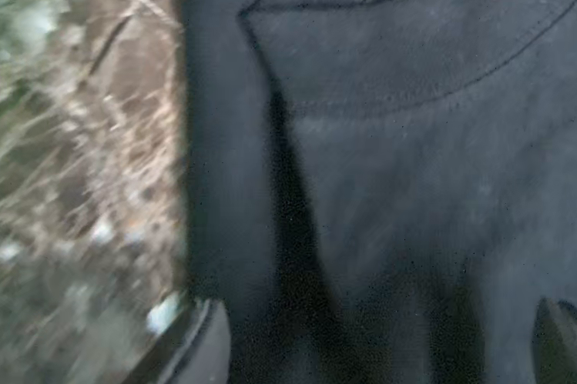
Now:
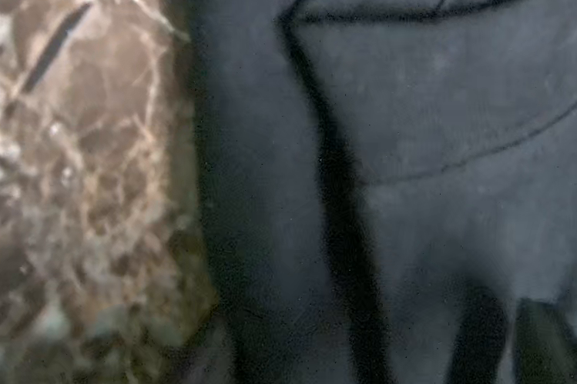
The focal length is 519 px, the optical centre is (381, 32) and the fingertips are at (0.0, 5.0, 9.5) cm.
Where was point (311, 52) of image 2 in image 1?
[255, 31]
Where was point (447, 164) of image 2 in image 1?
[370, 112]
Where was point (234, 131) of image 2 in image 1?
[206, 92]
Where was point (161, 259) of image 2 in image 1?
[175, 191]
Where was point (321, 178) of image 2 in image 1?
[273, 123]
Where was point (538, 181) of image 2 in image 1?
[455, 132]
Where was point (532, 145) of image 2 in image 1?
[448, 102]
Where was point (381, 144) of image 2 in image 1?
[308, 91]
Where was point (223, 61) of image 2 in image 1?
[199, 46]
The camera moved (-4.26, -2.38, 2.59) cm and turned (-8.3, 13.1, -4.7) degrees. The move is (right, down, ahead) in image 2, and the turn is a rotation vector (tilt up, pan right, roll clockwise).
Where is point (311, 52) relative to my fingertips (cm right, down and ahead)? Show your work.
Match in image 1: (255, 31)
Lens distortion: small
With the camera's turn undone = (255, 31) rotated by (8.3, -13.1, 4.7) degrees = (121, -65)
Parallax in x = 121 - 311 = -190 px
Pixels from centre = 121 - 381 = -260 px
Depth = (focal length * move right - pixels from centre * move ahead) / parallax = (519 * (-4.26) - (-260) * 2.59) / (-190) = (-2210.94 - (-673.4)) / (-190) = -1537.54 / (-190) = 8.1 cm
Right of the camera = (x - centre x) * depth / focal length = (311 - 381) * 8.1 / 519 = -1.1 cm
Down from the camera = (y - centre y) * depth / focal length = (52 - 32) * 8.1 / 519 = 0.3 cm
From the fingertips = (right, down, depth) - fingertips = (-1.1, 0.3, 8.1) - (0.0, 5.0, 9.5) = (-1.1, -4.7, -1.4) cm
Between the fingers? no
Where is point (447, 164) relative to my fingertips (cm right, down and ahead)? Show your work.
Match in image 1: (370, 112)
Lens distortion: small
With the camera's turn undone = (370, 112) rotated by (8.3, -13.1, 4.7) degrees = (246, 31)
Parallax in x = 246 - 447 = -201 px
Pixels from centre = 246 - 381 = -135 px
Depth = (focal length * move right - pixels from centre * move ahead) / parallax = (519 * (-4.26) - (-135) * 2.59) / (-201) = (-2210.94 - (-349.65)) / (-201) = -1861.29 / (-201) = 9.3 cm
Right of the camera ~ 1.2 cm
Down from the camera ~ 2.2 cm
From the fingertips = (right, down, depth) - fingertips = (1.2, 2.2, 9.3) - (0.0, 5.0, 9.5) = (1.2, -2.8, -0.2) cm
Between the fingers? no
